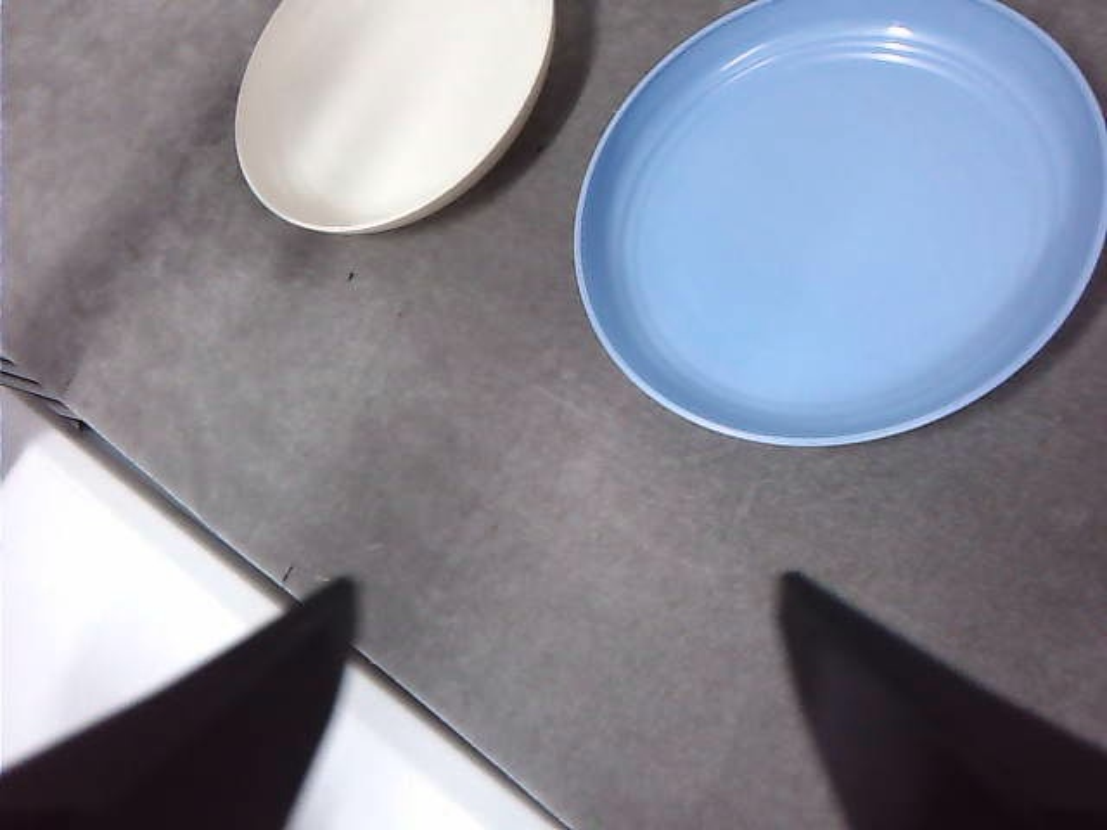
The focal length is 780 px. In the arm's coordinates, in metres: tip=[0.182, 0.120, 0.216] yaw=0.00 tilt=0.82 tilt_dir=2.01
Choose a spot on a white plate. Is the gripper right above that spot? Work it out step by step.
White plate: at (396, 104)
Spot straight below the gripper: (785, 659)
Error right in the image ~ -0.179 m
Error up in the image ~ 0.293 m
Image right, in the arm's axes = (cos(yaw), sin(yaw)) = (cos(0.00), sin(0.00)) = (1.000, 0.000)
Image up, in the arm's axes = (-sin(yaw), cos(yaw)) = (0.000, 1.000)
Move = error right * image right + error up * image up = -0.179 * (1.000, 0.000) + 0.293 * (0.000, 1.000) = (-0.179, 0.293) m
Goal = tip + move = (0.182, 0.120) + (-0.179, 0.293) = (0.003, 0.413) m
Distance to move = sqrt((-0.179)**2 + 0.293**2) = 0.343 m
Lined up (within 0.02 m)? 0.343 >= 0.02, so no
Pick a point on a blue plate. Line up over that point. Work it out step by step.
Blue plate: at (844, 217)
Spot straight below the gripper: (785, 659)
Error right in the image ~ 0.041 m
Error up in the image ~ 0.175 m
Image right, in the arm's axes = (cos(yaw), sin(yaw)) = (cos(0.00), sin(0.00)) = (1.000, 0.000)
Image up, in the arm's axes = (-sin(yaw), cos(yaw)) = (0.000, 1.000)
Move = error right * image right + error up * image up = 0.041 * (1.000, 0.000) + 0.175 * (0.000, 1.000) = (0.041, 0.175) m
Goal = tip + move = (0.182, 0.120) + (0.041, 0.175) = (0.223, 0.295) m
Distance to move = sqrt(0.041**2 + 0.175**2) = 0.180 m
Already lined up (within 0.02 m)? 0.180 >= 0.02, so no
